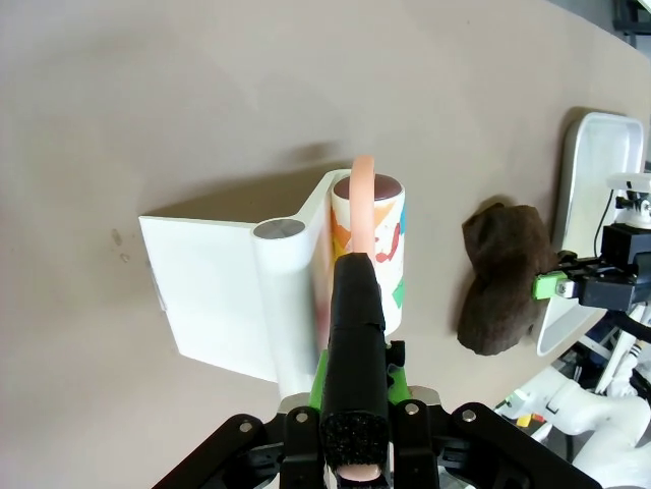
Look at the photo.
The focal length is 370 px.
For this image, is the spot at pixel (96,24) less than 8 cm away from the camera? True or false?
false
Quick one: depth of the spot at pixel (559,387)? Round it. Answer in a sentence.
The spot at pixel (559,387) has a depth from the camera of 71 cm.
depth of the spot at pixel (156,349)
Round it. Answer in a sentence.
Seen from the camera, the spot at pixel (156,349) lies at a depth of 23 cm.
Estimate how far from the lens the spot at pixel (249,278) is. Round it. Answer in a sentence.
As far as I can tell, the spot at pixel (249,278) is 18 cm from the camera.
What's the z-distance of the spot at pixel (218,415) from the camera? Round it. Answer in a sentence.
From the viewpoint of this photo, the spot at pixel (218,415) is 28 cm away.
